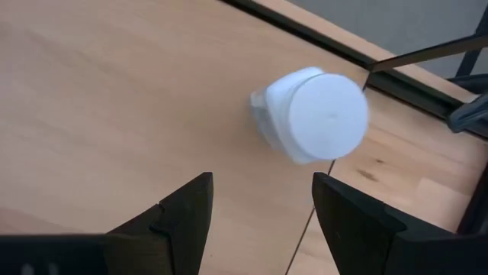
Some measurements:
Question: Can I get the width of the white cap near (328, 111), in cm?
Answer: The true width of the white cap near (328, 111) is 3.8cm.

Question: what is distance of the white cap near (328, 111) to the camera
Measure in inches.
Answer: Relative to the camera, the white cap near (328, 111) sits at a depth of 4.3in.

